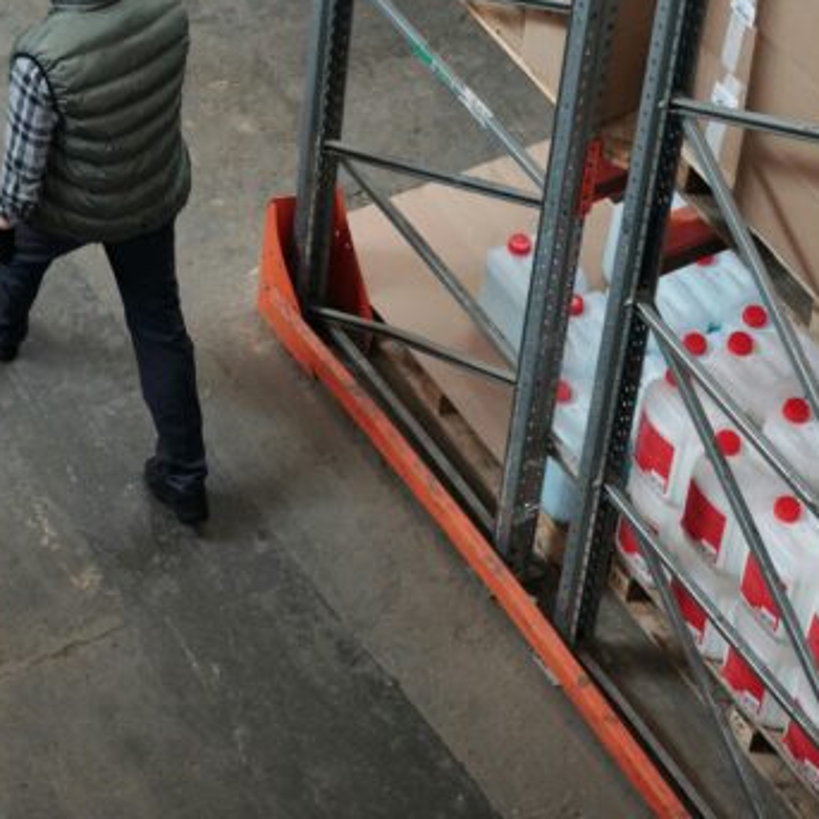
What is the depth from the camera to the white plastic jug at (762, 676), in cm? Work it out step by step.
Edges: (727, 601), (779, 731)
Real span across the line of sight ≈ 36.9 cm
Span in the image = √((779 − 727)² + (731 − 601)²) = 140 px
Focal length ≈ 2700 px
Depth = focal length × real span ÷ span in the image = 2700 × 36.9 ÷ 140 = 711.6 cm
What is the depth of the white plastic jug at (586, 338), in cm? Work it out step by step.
Edges: (590, 294), (576, 379)
Real span across the line of sight ≈ 24.6 cm
Span in the image = √((590 − 576)² + (379 − 294)²) = 86 px
Depth = focal length × real span ÷ span in the image = 2700 × 24.6 ÷ 86 = 772.3 cm
